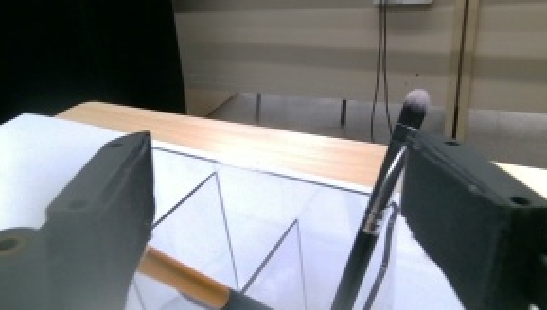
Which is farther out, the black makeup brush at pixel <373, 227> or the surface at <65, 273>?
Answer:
black makeup brush at pixel <373, 227>
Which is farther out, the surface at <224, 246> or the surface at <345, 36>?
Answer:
surface at <345, 36>
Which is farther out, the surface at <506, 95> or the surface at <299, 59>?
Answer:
surface at <299, 59>
